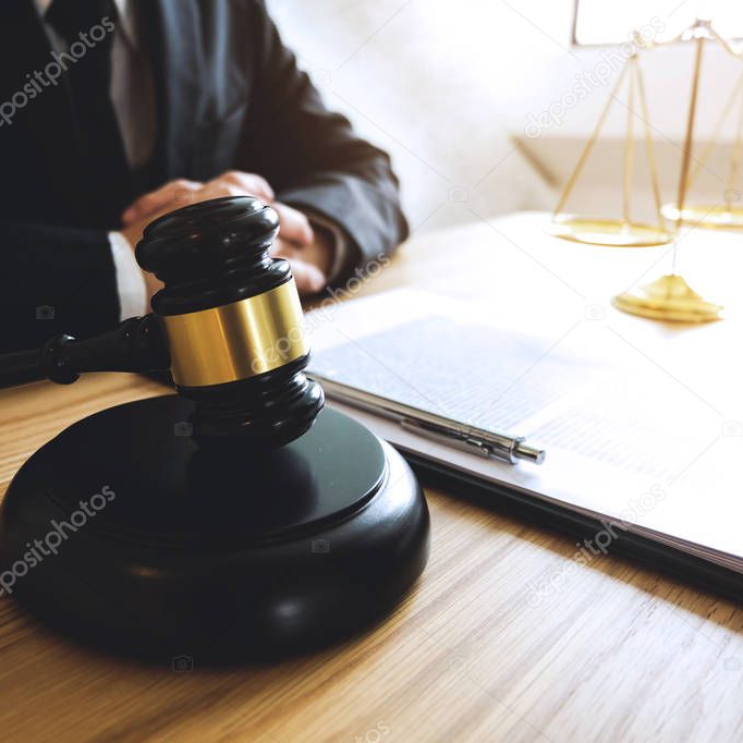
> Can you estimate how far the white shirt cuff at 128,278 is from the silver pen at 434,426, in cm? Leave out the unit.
24.2
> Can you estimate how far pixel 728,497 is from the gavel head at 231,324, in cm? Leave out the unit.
19.7
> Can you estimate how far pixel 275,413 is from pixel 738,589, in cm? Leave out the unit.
16.4
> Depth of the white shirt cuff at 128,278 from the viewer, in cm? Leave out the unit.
59.1
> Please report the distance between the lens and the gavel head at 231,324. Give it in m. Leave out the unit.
0.332
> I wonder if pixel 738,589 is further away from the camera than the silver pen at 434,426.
No
